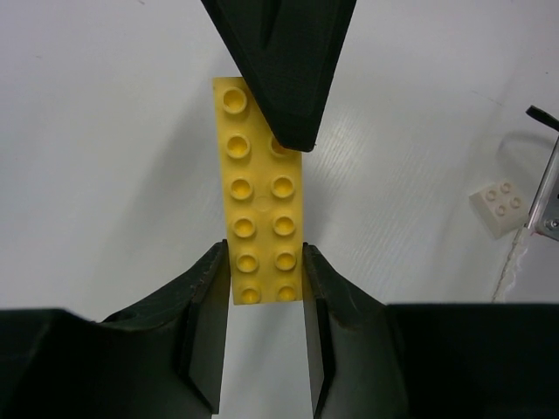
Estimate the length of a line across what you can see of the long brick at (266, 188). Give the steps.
Physical span ≈ 3.1 cm
Opposite edges: (223, 192), (301, 185)
Apparent span = √((301 - 223)² + (192 - 185)²) = 78 px
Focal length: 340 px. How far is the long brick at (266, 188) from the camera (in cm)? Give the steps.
Distance from the camera = focal length × physical span / apparent span = 340 × 3.1 / 78 = 13.5 cm
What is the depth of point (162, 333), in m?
0.06
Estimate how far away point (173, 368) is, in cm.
6.8
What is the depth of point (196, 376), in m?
0.09
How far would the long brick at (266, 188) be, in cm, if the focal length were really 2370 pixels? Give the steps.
Distance from the camera = focal length × physical span / apparent span = 2370 × 3.1 / 78 = 94.2 cm
